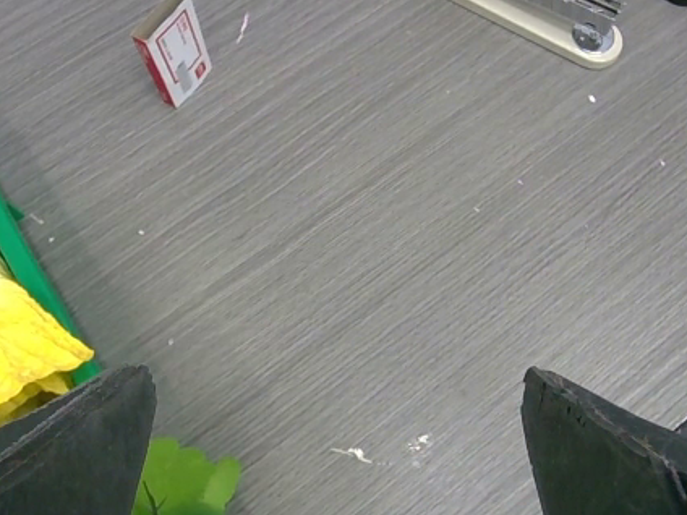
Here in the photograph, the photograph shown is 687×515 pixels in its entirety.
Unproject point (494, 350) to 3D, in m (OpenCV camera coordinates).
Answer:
(0.090, 0.055, 0.374)

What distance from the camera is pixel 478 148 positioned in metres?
0.416

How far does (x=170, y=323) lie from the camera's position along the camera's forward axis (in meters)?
0.378

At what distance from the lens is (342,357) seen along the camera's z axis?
372 millimetres

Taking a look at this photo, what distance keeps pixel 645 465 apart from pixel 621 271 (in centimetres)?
33.0

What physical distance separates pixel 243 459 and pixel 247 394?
0.120ft

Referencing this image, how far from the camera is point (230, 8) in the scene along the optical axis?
0.450 m

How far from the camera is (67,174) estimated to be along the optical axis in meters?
0.410

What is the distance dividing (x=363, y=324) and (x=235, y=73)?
7.52 inches

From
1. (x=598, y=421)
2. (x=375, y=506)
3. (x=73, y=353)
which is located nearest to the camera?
(x=598, y=421)

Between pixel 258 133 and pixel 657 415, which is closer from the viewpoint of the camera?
pixel 657 415

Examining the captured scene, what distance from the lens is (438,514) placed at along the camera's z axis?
1.128 ft

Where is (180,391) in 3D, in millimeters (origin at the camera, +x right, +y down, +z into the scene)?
(-94, 78, 365)

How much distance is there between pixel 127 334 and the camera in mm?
376

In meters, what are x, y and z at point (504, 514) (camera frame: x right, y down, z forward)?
(0.090, 0.143, 0.344)

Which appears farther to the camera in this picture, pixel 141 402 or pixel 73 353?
pixel 73 353

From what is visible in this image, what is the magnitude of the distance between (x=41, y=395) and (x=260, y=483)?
0.132m

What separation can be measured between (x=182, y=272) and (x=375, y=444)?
0.155m

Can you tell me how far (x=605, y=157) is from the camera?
414 mm

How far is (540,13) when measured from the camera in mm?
436

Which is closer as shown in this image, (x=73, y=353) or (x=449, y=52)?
(x=73, y=353)

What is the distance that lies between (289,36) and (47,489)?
0.395 meters

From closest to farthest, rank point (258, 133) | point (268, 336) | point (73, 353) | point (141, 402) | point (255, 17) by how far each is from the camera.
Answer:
point (141, 402) < point (73, 353) < point (268, 336) < point (258, 133) < point (255, 17)
